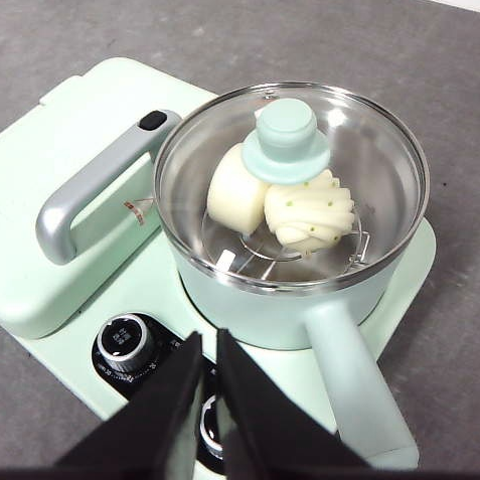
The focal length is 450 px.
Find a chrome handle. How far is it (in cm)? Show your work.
Position in the image: (95, 189)
Edges: (43, 250), (153, 111)
Span in the image = √((153 − 43)² + (250 − 111)²) = 177 px
Actual span ≈ 12.8 cm
Depth = focal length × actual span / span in the image = 450 × 12.8 / 177 = 32.5 cm
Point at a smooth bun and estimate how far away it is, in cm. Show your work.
Position in the image: (234, 189)
Edges: (213, 176), (264, 198)
Span in the image = √((264 − 213)² + (198 − 176)²) = 56 px
Actual span ≈ 3.7 cm
Depth = focal length × actual span / span in the image = 450 × 3.7 / 56 = 29.7 cm
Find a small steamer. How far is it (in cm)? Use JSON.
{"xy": [340, 307], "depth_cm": 24.2}
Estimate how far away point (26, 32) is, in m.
0.669
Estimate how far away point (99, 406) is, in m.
0.290
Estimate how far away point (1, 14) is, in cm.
70.7
